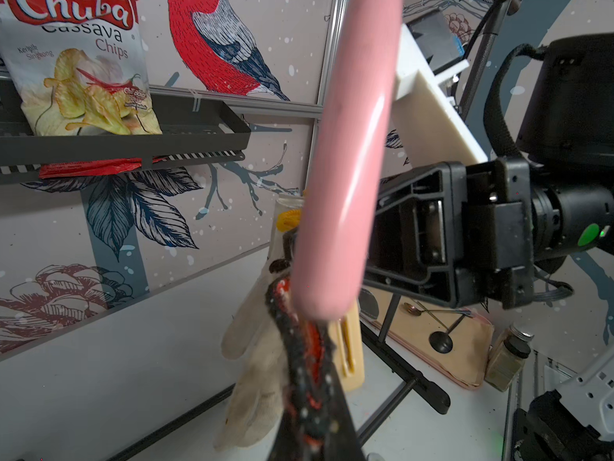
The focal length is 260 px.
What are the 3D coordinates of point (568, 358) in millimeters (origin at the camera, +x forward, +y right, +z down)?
(632, 633, 291)

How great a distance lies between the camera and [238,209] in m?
0.82

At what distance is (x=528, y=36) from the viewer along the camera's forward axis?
532mm

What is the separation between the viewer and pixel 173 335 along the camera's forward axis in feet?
1.80

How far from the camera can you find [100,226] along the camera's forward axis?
1.810ft

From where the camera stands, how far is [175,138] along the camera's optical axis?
0.42 m

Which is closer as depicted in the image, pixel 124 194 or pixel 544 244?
pixel 544 244

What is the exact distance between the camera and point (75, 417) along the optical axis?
1.327ft

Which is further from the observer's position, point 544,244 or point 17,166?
point 17,166

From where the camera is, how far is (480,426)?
488 millimetres

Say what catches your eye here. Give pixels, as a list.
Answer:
- glove (258,380)

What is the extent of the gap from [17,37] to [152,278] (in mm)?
487

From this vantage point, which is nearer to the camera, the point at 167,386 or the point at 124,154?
the point at 124,154

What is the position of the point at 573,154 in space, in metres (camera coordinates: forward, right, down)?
(0.143, 0.148, -0.039)

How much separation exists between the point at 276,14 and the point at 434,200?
2.404 feet

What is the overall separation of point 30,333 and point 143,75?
50.5 cm

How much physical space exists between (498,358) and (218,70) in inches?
33.49

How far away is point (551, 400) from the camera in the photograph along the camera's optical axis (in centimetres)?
39.7
